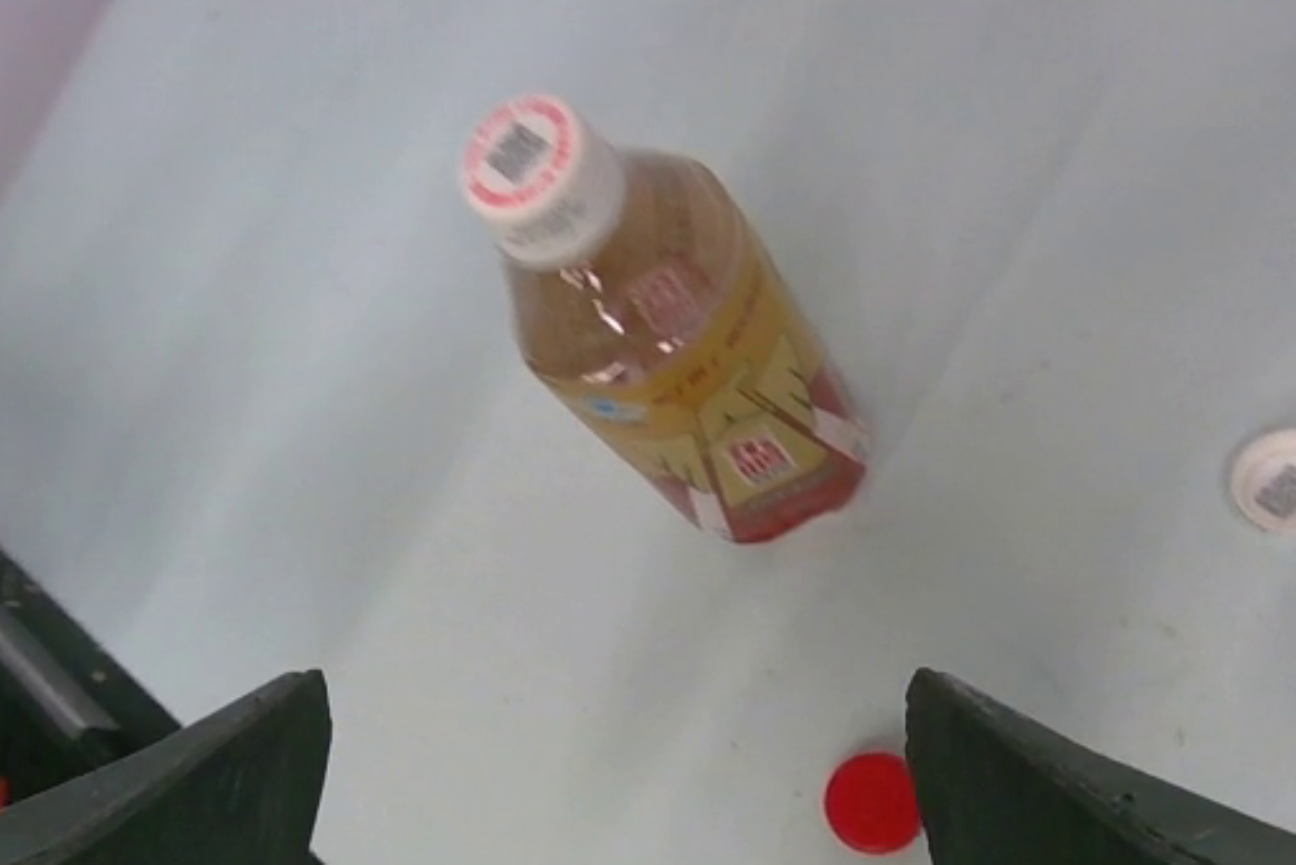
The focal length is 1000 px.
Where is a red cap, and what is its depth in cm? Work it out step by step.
Location: (873, 812)
Edges: (859, 757), (882, 853)
Span in pixels = sqrt((882 - 859)^2 + (853 - 757)^2) = 99 px
Real span: about 3.0 cm
Distance = focal length * real span / span in pixels = 1000 * 3.0 / 99 = 30.3 cm
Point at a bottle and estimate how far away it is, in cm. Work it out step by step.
Location: (658, 320)
Edges: (545, 382), (762, 251)
Span in pixels = sqrt((762 - 545)^2 + (382 - 251)^2) = 253 px
Real span: about 6.1 cm
Distance = focal length * real span / span in pixels = 1000 * 6.1 / 253 = 24.1 cm
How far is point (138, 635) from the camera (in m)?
0.490
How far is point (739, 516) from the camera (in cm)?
32.2
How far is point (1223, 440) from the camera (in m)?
0.300
